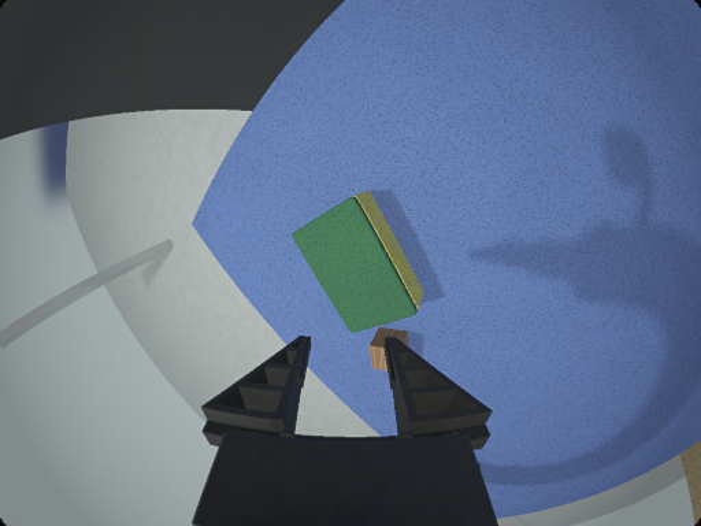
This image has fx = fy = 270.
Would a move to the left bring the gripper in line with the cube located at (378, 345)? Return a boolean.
False
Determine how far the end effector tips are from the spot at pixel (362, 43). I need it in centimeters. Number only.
23.0
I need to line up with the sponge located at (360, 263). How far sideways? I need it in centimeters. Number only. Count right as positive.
1.0
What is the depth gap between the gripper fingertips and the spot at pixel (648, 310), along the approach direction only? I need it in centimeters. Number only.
1.6
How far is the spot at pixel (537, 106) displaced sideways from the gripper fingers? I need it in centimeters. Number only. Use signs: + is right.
14.4
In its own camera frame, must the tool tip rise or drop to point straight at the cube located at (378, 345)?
down
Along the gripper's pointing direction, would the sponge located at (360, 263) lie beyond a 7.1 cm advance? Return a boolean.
True
